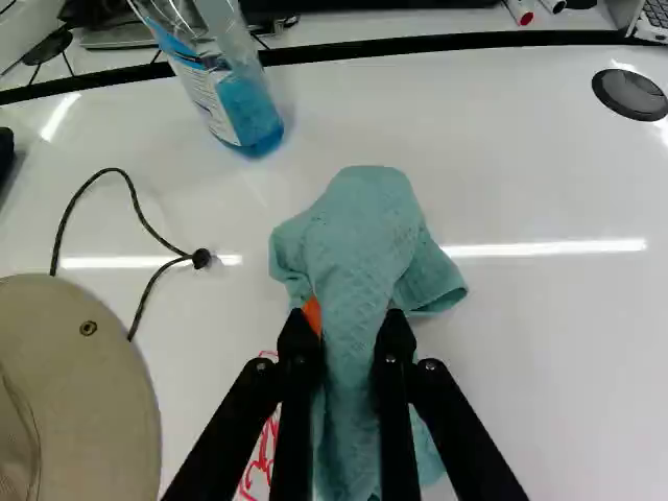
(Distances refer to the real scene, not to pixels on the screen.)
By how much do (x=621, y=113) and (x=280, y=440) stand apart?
44.8 centimetres

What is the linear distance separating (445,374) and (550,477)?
135 mm

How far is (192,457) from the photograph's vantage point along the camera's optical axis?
0.085 m

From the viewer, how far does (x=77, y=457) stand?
169 mm

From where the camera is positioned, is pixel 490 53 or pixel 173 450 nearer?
pixel 173 450

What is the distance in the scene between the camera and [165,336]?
0.209m

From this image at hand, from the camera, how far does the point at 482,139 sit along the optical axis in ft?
0.878

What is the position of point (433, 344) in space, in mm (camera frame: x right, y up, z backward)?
(72, -68, -195)

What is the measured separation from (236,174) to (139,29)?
1.017 ft

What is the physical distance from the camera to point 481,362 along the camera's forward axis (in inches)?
7.44

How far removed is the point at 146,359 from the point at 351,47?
42.6 centimetres

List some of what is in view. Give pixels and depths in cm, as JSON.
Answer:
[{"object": "bunched green towel", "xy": [361, 234], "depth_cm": 12.6}]

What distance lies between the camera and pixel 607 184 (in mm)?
239

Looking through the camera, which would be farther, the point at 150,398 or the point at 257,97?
the point at 257,97

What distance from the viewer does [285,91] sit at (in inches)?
12.28

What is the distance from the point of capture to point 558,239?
22.1 cm

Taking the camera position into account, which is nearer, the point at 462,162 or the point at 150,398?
the point at 150,398

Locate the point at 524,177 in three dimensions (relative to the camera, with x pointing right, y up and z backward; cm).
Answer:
(18.2, 8.0, -24.7)
